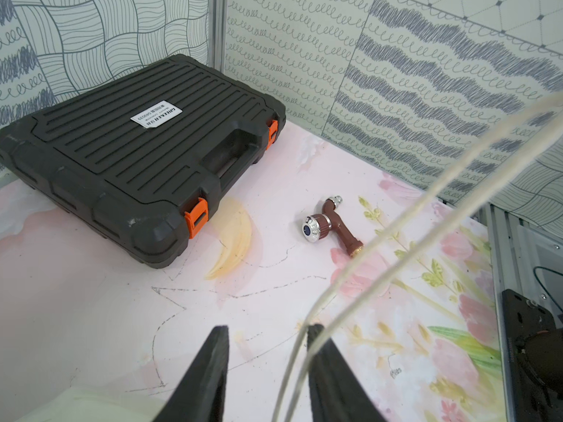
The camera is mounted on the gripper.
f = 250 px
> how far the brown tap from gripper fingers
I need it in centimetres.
29.8
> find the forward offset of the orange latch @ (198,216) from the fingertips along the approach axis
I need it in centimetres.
21.5
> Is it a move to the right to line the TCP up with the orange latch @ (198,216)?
no
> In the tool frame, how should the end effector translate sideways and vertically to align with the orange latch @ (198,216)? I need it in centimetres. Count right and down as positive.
(-9.1, 7.5)
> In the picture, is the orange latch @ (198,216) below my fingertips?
no
